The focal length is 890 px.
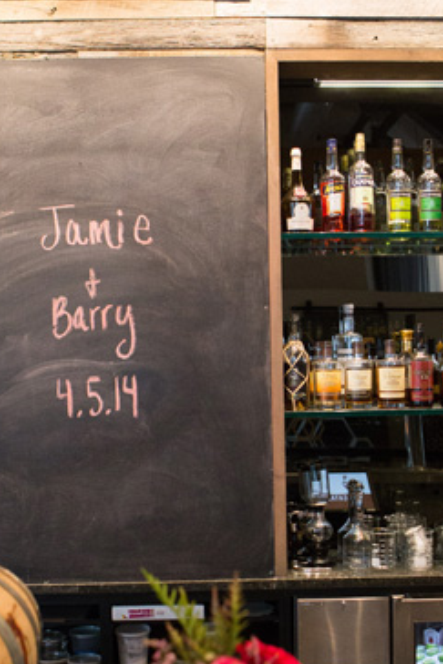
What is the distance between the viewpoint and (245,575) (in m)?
2.69

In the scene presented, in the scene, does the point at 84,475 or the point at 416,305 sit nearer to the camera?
the point at 84,475

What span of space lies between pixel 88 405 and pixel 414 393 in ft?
3.48

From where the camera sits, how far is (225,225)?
274 cm

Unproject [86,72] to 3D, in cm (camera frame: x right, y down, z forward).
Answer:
(-41, -80, 273)

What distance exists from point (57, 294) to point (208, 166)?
61 centimetres

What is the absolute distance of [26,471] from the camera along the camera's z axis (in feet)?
8.80

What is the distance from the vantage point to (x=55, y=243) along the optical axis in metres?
2.71

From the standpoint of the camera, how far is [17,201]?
272 cm

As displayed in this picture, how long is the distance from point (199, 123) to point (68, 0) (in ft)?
1.91

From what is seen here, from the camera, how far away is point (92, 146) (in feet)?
8.96

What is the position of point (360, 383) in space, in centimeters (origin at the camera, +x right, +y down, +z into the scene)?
(45, 17, 290)

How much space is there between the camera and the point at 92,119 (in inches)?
107

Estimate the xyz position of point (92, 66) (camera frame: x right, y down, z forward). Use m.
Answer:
(-0.40, -0.81, 2.74)

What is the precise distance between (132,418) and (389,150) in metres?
1.32

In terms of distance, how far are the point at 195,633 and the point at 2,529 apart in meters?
1.72

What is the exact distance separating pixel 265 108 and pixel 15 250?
0.89 metres

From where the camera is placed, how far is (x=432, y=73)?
2894 mm

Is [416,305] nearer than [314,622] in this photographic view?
No

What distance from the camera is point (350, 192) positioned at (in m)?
2.93
